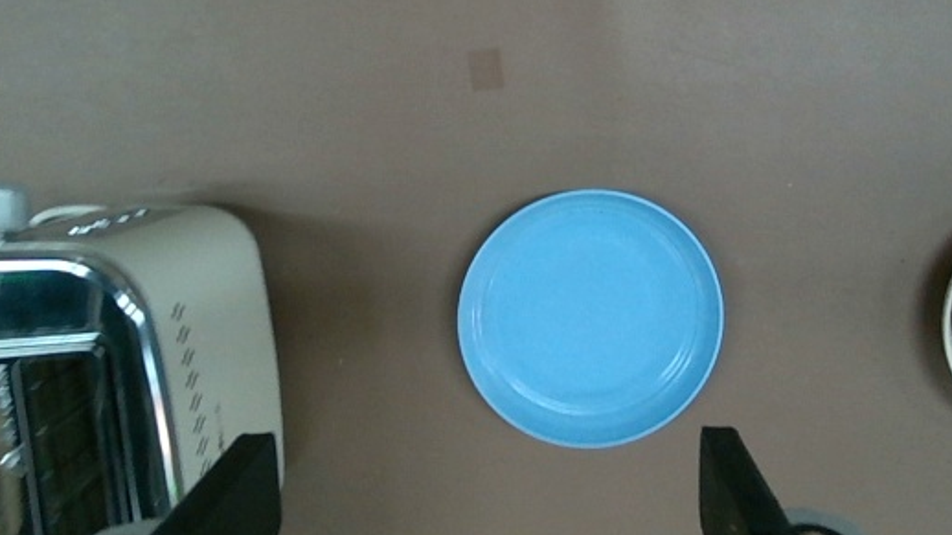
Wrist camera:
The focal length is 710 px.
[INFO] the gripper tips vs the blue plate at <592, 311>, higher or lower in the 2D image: lower
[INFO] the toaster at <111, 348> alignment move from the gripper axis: 20.7 cm left; 4.1 cm down
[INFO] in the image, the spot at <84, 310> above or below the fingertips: above
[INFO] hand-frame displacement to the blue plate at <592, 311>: 5.1 cm right; 7.4 cm down; 37.6 cm forward
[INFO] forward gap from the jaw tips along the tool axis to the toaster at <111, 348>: 19.0 cm
